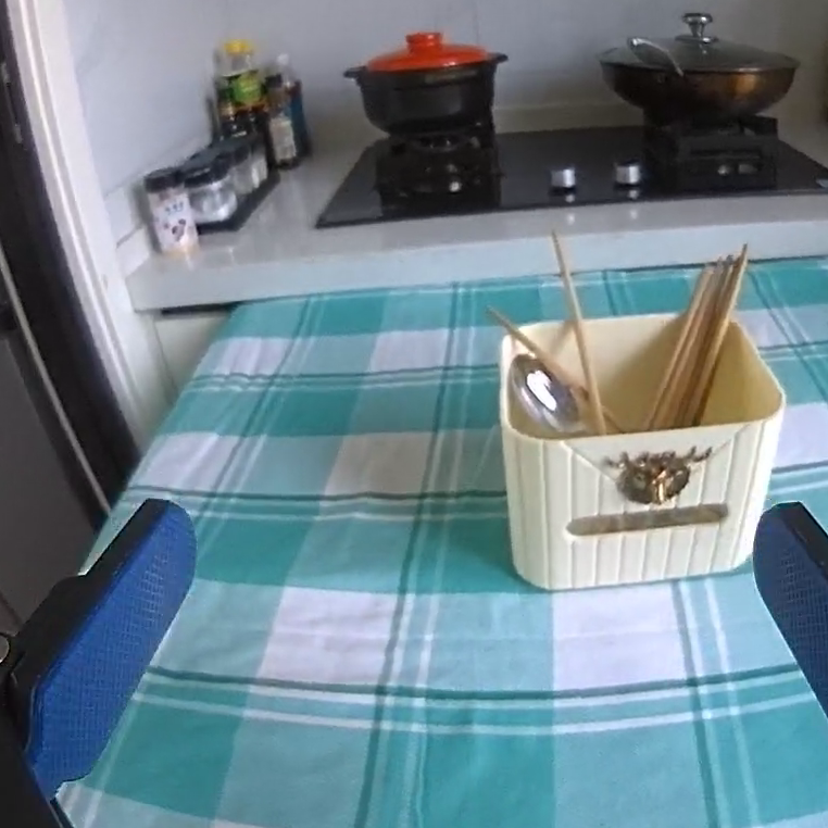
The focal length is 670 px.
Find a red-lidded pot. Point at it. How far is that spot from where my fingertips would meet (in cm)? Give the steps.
Where the fingertips would meet: at (469, 490), depth ≈ 13.1 cm
Red-lidded pot: at (430, 88), depth ≈ 92.0 cm
Forward = object depth - fingertip depth = 92.0 - 13.1 = 78.9 cm
Right of the fingertips ≈ -5.7 cm
Down from the fingertips ≈ -35.8 cm
Total distance = sqrt(forward^2 + right^2 + down^2) = sqrt(78.9^2 + (-5.7)^2 + (-35.8)^2) = 86.8 cm
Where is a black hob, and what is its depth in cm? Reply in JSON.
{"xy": [478, 172], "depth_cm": 97.2}
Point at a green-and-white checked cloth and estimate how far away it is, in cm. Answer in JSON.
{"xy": [369, 745], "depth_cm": 30.9}
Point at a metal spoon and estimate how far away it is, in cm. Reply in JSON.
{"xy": [539, 392], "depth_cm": 43.3}
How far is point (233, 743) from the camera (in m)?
0.31
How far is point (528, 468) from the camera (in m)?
0.35
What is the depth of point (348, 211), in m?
0.90
